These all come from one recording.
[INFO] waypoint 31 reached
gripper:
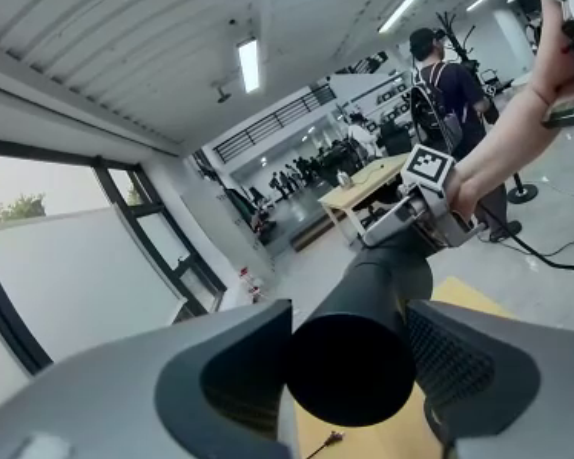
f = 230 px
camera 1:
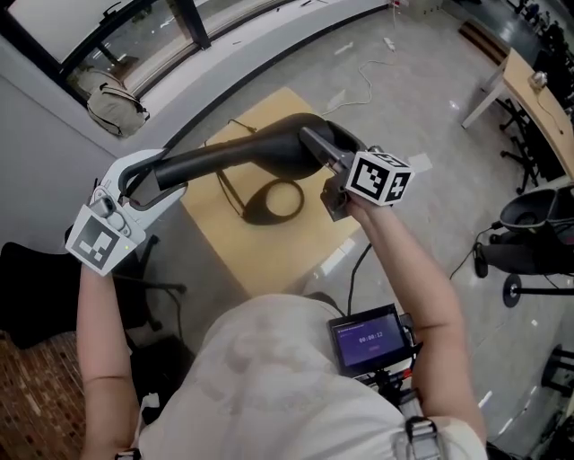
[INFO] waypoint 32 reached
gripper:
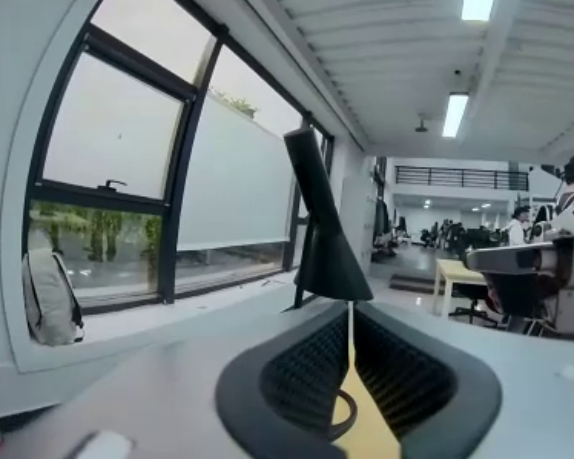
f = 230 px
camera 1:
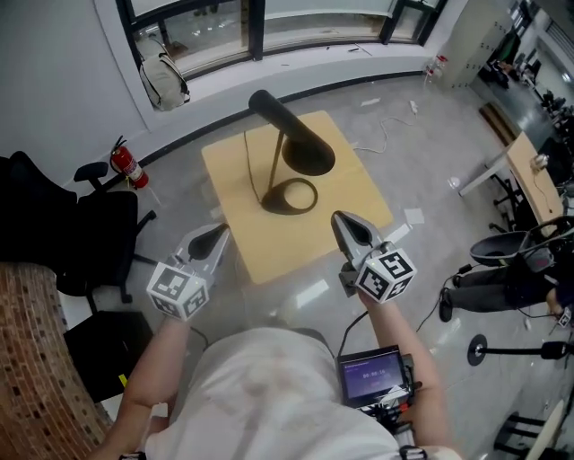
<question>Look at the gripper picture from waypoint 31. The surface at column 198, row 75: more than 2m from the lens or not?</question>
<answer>Yep</answer>
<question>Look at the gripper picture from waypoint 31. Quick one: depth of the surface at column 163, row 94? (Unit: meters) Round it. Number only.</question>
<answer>2.6</answer>
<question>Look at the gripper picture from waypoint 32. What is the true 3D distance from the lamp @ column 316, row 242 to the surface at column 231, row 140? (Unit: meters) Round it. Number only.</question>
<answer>2.0</answer>
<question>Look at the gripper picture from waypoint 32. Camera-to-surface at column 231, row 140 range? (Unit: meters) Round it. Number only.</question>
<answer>2.0</answer>
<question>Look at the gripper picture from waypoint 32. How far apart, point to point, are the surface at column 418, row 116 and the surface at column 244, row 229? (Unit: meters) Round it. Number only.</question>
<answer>3.0</answer>
